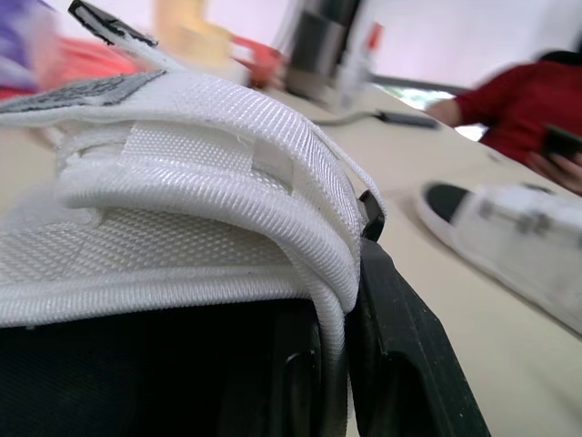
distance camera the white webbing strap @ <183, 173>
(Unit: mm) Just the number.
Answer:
55
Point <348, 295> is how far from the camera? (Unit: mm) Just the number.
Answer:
62
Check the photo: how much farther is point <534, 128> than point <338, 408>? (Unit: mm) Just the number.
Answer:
778
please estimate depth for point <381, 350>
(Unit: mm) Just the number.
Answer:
56
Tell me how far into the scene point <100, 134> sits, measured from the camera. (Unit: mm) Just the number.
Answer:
62
